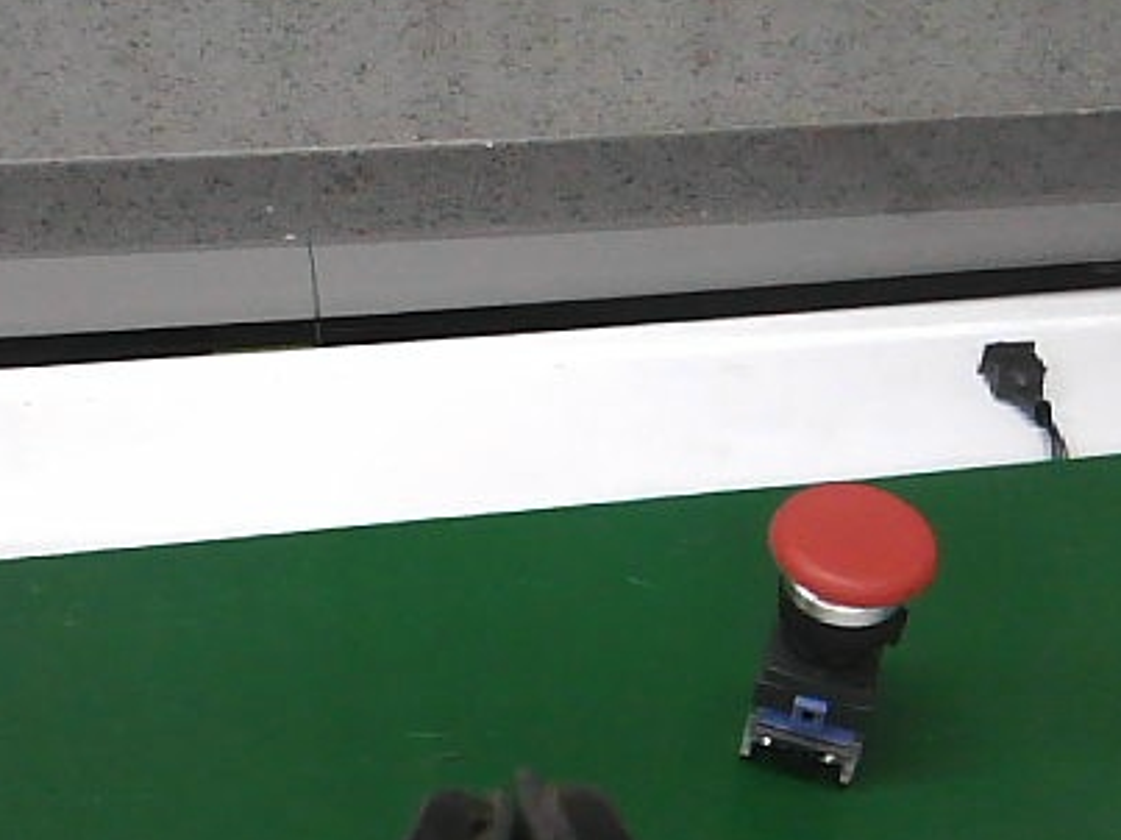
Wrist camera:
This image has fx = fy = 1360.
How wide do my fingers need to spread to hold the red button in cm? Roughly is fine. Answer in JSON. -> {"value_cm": 4}
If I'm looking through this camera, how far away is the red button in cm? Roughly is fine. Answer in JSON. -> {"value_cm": 32}
